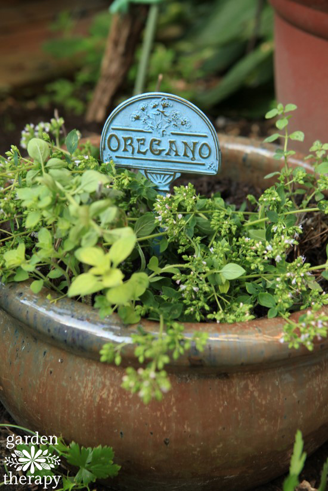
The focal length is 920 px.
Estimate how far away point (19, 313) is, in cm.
62.5
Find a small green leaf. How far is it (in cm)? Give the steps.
Position in the image: (84, 285)
Endpoints: (68, 291), (100, 281)
Apparent size = √((100 - 68)² + (291 - 281)²) = 34 px
True size ≈ 2.0 cm
Depth = focal length · true size / apparent size = 920 · 2.0 / 34 = 54.1 cm
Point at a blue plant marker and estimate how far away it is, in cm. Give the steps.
Position in the image: (161, 138)
Endpoints: (104, 127), (219, 150)
Apparent size = √((219 - 104)² + (150 - 127)²) = 117 px
True size ≈ 8.6 cm
Depth = focal length · true size / apparent size = 920 · 8.6 / 117 = 67.6 cm
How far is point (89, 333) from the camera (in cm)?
59.7
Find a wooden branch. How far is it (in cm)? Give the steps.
Position in the image: (116, 59)
Endpoints: (93, 120), (136, 6)
Apparent size = √((136 - 93)² + (120 - 6)²) = 122 px
True size ≈ 16.0 cm
Depth = focal length · true size / apparent size = 920 · 16.0 / 122 = 120.7 cm
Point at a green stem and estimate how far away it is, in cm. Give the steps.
Position in the image: (147, 49)
Endpoints: (136, 94), (155, 4)
Apparent size = √((155 - 136)² + (94 - 4)²) = 92 px
True size ≈ 11.8 cm
Depth = focal length · true size / apparent size = 920 · 11.8 / 92 = 118.0 cm
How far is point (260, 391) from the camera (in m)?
0.616
